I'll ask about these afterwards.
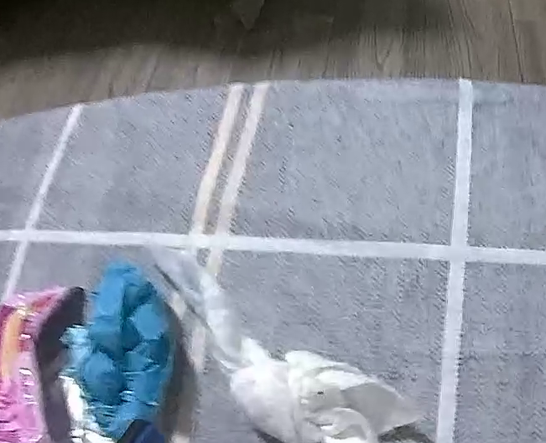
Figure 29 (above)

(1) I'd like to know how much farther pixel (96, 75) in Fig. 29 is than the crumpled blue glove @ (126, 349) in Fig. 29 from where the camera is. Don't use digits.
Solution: Fifty centimetres.
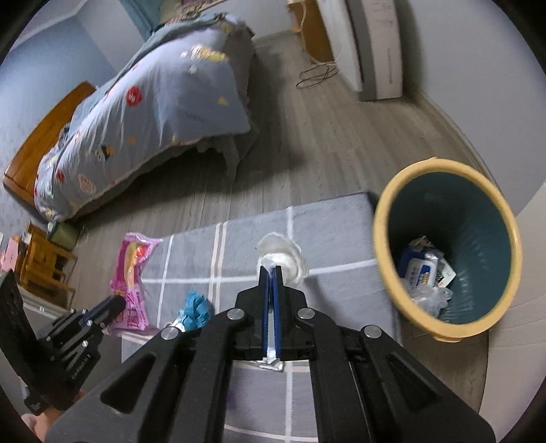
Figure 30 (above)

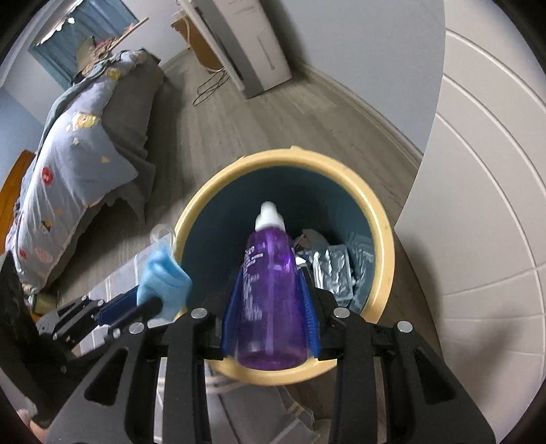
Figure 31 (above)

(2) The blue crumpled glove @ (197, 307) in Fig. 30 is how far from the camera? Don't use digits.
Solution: Twenty-eight centimetres.
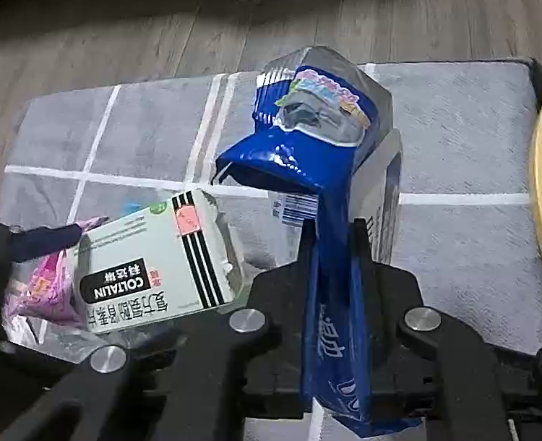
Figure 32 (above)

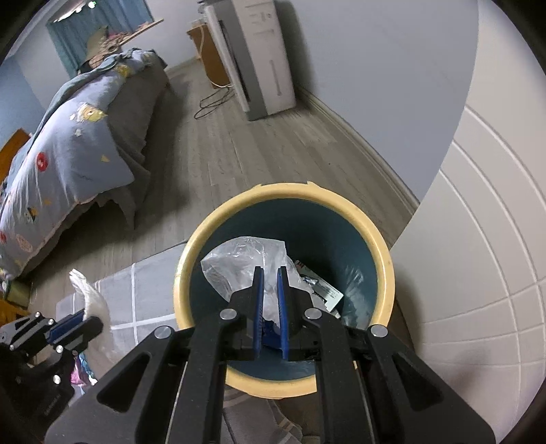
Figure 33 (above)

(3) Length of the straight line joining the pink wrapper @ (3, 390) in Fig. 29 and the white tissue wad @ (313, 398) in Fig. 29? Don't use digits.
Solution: Fifteen centimetres.
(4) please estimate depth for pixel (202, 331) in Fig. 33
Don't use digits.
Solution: Seven centimetres.
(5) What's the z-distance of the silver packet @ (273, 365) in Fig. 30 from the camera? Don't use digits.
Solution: Twenty-three centimetres.
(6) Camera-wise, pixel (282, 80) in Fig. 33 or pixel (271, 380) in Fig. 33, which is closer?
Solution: Pixel (271, 380) in Fig. 33.
